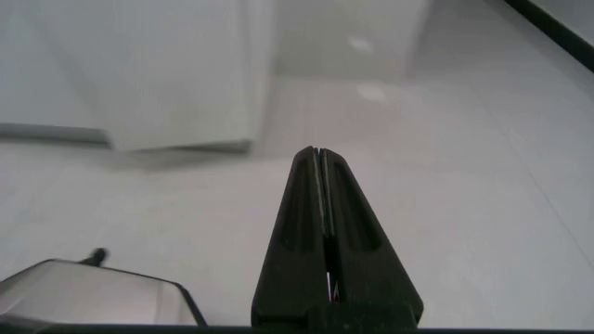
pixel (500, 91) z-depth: 49.2 inches
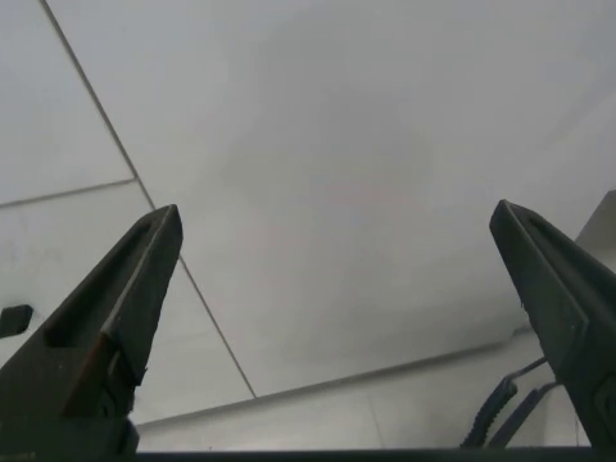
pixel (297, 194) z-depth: 11.0 inches
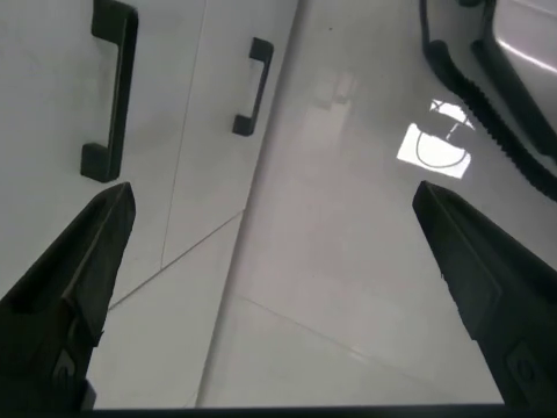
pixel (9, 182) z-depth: 6.3 inches
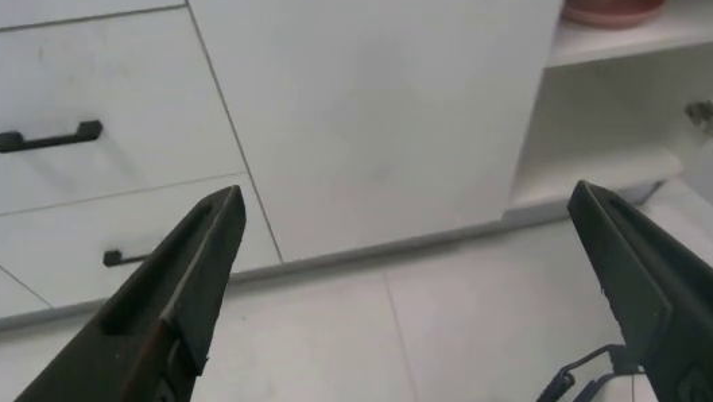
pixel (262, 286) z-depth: 31.9 inches
